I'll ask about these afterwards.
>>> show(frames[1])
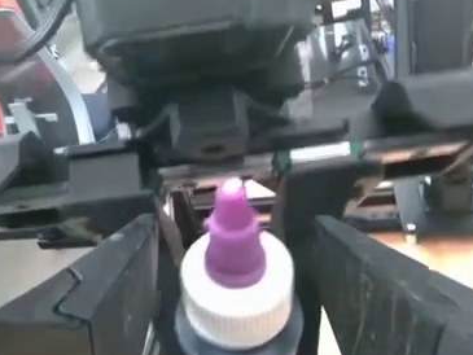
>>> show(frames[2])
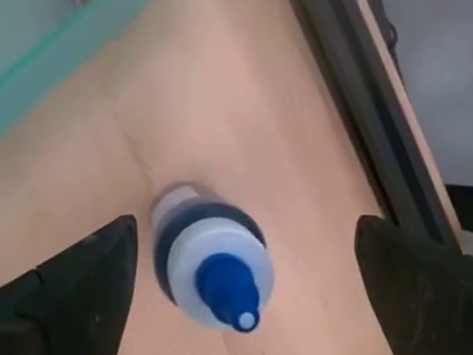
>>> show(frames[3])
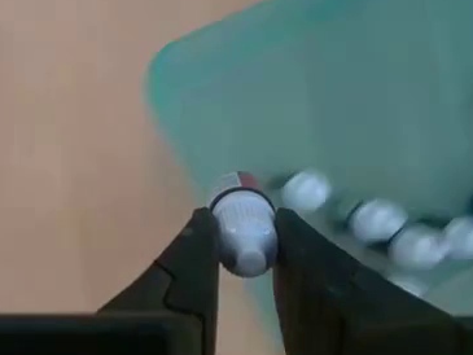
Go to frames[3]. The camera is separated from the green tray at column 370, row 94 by 9.9 inches.
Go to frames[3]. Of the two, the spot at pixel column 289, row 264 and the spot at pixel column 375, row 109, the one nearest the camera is the spot at pixel column 289, row 264.
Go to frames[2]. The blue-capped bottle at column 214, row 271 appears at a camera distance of 3.9 inches.
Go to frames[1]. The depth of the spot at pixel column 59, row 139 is 67.5 inches.
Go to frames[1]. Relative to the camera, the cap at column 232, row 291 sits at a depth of 3.9 inches.
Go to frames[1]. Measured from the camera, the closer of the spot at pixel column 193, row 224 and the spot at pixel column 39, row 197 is the spot at pixel column 39, row 197.
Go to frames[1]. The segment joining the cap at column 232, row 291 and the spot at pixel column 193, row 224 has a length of 21.0 inches.
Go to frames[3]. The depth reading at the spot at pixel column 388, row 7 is 10.1 inches.
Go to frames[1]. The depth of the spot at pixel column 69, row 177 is 5.1 inches.
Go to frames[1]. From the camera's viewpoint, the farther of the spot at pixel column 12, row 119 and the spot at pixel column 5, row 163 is the spot at pixel column 12, row 119.
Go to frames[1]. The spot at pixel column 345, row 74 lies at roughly 85.0 inches from the camera.
